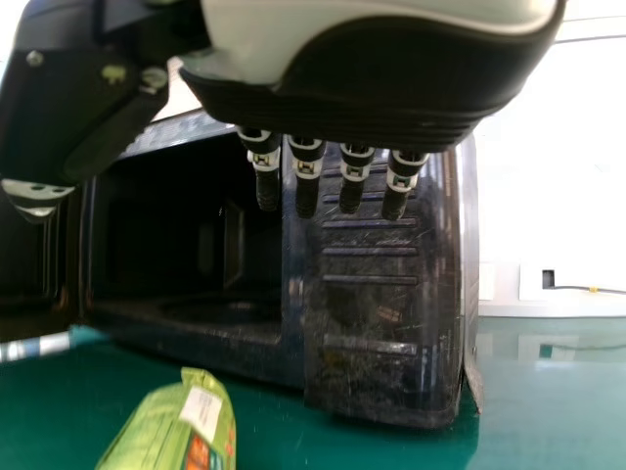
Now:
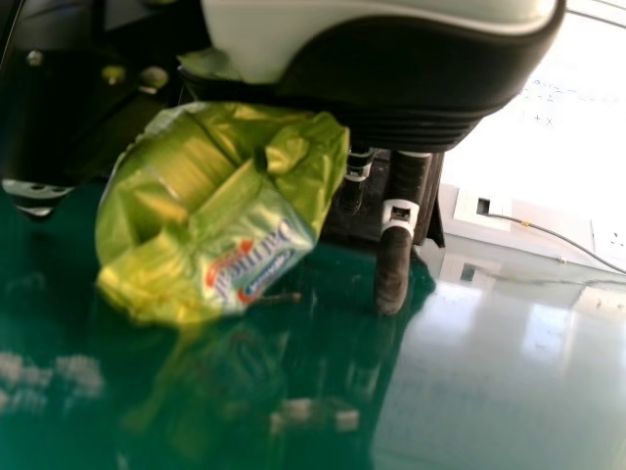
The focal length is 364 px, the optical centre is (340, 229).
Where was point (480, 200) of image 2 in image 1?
[544, 272]
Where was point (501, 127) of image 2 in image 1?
[549, 188]
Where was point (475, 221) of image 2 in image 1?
[543, 297]
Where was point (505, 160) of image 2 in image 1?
[560, 222]
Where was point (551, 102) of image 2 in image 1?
[593, 146]
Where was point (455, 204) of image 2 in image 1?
[519, 282]
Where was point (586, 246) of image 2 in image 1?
out of view
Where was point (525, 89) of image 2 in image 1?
[564, 140]
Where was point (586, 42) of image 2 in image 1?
[611, 68]
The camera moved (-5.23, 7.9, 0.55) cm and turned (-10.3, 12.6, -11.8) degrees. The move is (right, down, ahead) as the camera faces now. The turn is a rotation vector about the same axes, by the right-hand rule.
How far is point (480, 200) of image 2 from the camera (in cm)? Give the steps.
Match in image 1: (544, 272)
Lens distortion: too large to triangulate
Estimated depth ≈ 66.2 cm
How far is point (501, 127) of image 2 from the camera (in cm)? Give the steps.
Match in image 1: (549, 188)
Lens distortion: too large to triangulate
Estimated depth ≈ 69.3 cm
